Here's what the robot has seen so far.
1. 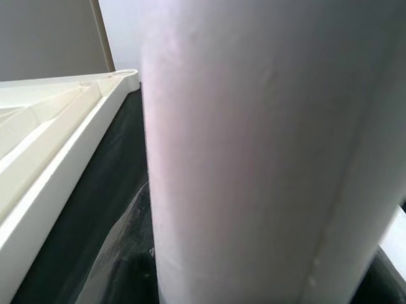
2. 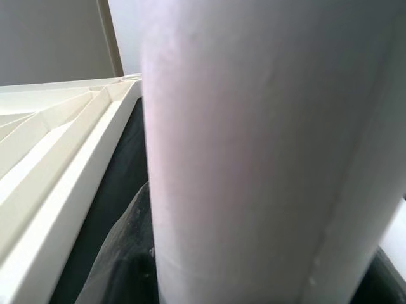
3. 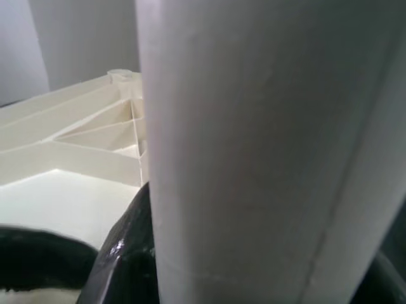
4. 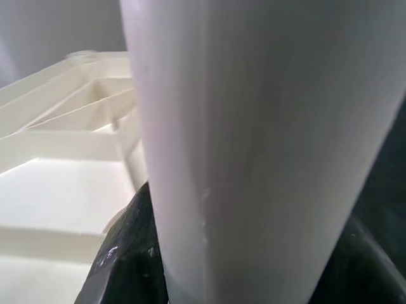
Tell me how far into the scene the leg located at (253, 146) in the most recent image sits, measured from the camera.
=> 1.9 inches
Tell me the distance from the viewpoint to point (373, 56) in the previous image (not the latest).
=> 1.6 inches
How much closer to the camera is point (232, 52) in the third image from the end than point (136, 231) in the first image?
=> 0.8 inches
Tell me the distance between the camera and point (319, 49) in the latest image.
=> 1.6 inches
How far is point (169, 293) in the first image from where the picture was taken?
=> 2.4 inches
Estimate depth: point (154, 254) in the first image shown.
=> 2.4 inches
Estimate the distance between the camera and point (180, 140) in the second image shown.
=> 2.0 inches
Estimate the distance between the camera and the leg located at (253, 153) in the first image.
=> 1.8 inches
